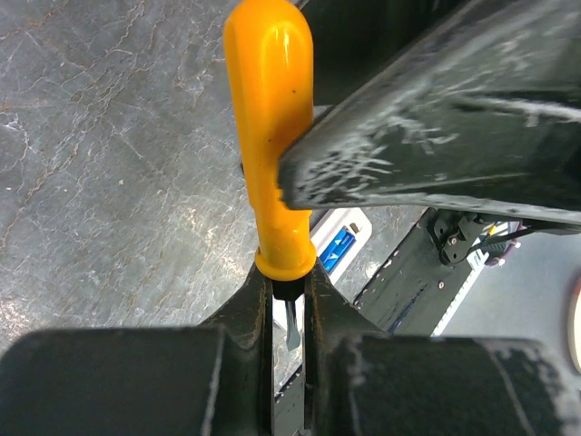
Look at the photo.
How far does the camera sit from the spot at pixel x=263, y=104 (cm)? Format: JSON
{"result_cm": 6.9}

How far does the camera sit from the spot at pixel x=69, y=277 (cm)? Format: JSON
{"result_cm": 23.1}

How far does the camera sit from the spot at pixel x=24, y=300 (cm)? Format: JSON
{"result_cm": 21.8}

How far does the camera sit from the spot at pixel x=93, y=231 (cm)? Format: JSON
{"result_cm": 23.9}

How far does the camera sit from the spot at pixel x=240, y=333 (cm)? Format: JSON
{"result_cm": 7.3}

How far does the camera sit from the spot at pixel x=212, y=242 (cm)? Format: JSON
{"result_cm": 28.3}

